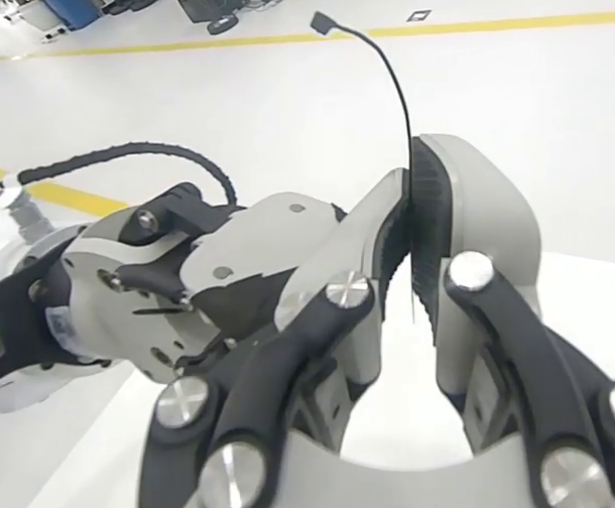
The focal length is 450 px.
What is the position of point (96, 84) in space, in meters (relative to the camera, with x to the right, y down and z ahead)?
(-1.656, -1.410, 3.874)

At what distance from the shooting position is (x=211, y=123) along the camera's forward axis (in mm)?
2577

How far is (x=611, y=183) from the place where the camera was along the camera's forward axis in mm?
1164

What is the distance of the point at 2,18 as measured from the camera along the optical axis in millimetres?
7063

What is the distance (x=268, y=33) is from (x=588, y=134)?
8.132 feet

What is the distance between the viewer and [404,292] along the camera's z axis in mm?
498

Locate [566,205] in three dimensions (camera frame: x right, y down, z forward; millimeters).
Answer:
(768, -139, 1208)

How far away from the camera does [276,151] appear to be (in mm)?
2102

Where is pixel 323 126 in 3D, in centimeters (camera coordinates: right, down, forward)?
(8.0, -60.1, 205.9)

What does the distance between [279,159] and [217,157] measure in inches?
16.14

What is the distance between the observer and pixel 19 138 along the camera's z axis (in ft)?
11.85

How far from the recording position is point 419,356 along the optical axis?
1.461 feet

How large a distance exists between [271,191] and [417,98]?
748mm

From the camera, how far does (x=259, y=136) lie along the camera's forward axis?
225.4 cm

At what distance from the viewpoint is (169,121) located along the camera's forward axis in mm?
2823

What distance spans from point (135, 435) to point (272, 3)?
3.68 meters
